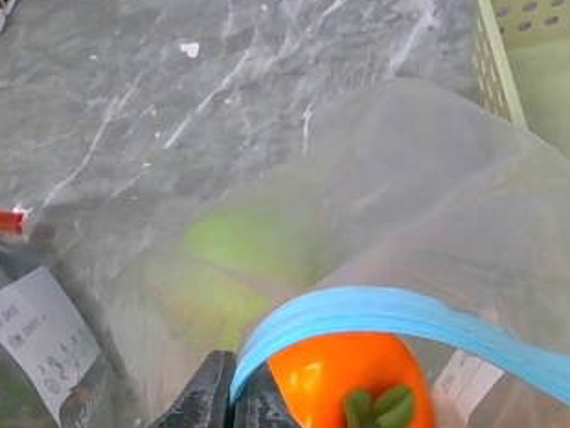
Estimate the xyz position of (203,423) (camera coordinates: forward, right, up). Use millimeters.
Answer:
(105, -12, -31)

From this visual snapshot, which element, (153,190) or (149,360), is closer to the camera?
(149,360)

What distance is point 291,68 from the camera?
0.45m

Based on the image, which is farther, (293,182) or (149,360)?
(293,182)

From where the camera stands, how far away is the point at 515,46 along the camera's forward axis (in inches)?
16.62

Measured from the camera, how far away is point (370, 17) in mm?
454

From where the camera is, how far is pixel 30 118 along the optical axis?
455 mm

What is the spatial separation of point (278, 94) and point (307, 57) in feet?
0.10

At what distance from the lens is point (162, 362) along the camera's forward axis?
37.8 cm

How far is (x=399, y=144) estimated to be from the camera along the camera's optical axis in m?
0.41

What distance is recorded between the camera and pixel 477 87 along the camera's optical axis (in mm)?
422

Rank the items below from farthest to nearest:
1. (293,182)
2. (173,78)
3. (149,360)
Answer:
(173,78), (293,182), (149,360)

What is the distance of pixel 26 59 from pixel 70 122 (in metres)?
0.06

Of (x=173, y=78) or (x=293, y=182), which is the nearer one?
(x=293, y=182)

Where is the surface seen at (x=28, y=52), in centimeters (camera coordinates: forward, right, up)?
(47.5, -16.7, 10.4)

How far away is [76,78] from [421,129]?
0.718 feet

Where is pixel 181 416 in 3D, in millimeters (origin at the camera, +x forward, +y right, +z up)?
(111, -16, -32)

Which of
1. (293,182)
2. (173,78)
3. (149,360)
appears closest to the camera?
(149,360)

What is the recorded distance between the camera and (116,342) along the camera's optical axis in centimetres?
38.8

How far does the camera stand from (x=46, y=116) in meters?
0.45

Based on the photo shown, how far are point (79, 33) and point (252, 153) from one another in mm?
149

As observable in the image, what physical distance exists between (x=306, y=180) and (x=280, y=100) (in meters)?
0.06

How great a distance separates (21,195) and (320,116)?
0.18 m
